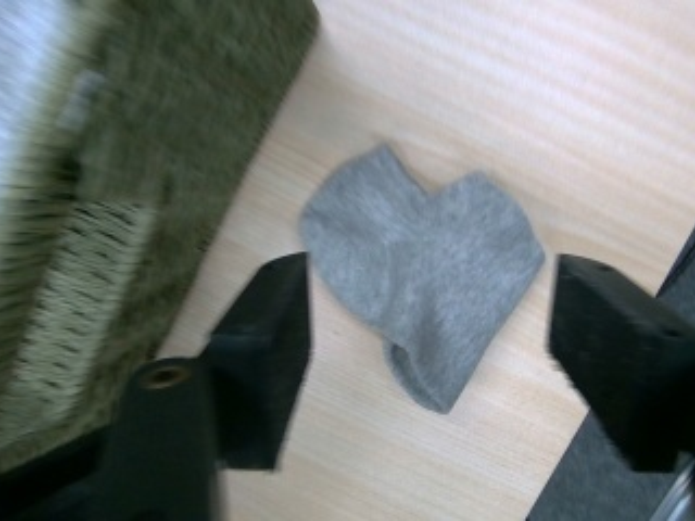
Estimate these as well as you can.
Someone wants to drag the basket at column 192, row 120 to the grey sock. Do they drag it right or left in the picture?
Right
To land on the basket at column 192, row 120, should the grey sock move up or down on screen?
Up
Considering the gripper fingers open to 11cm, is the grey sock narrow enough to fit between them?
Yes
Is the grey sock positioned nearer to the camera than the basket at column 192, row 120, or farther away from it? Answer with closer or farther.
Farther
